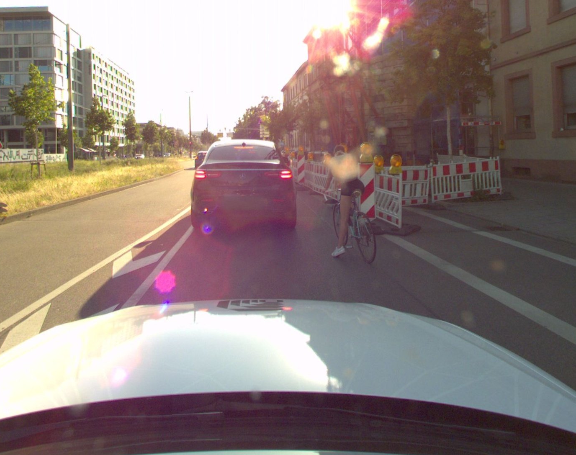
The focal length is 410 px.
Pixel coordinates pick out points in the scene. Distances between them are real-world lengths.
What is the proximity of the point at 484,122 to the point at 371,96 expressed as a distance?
4.30 metres

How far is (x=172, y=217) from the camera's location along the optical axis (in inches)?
362

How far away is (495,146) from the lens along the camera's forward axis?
1603cm

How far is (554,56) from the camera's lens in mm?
12876

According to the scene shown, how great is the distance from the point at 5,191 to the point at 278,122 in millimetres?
33656

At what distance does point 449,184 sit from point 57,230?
9.41m

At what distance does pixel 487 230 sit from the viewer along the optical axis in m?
8.10

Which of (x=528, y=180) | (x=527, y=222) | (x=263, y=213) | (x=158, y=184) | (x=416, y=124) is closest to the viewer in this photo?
(x=263, y=213)

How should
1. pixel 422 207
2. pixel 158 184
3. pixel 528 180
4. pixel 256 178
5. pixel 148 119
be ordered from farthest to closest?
pixel 148 119, pixel 158 184, pixel 528 180, pixel 422 207, pixel 256 178

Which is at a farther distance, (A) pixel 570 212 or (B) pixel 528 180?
(B) pixel 528 180

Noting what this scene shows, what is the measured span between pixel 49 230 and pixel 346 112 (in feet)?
39.9

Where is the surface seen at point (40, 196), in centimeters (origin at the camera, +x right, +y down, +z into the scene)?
(-738, -86, 1139)

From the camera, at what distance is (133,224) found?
8184 millimetres

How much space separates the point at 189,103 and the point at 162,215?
65.9 m

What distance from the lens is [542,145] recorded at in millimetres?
14016

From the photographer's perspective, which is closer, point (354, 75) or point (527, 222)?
point (527, 222)

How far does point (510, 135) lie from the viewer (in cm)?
1535

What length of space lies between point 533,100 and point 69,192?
1546 centimetres

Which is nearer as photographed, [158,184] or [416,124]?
[158,184]

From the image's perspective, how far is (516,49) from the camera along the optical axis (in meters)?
14.4

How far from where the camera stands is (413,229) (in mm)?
7665

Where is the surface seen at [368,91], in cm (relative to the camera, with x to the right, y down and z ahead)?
(331, -566, 1675)

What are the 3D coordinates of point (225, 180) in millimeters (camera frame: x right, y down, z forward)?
(-1146, -818, 7074)
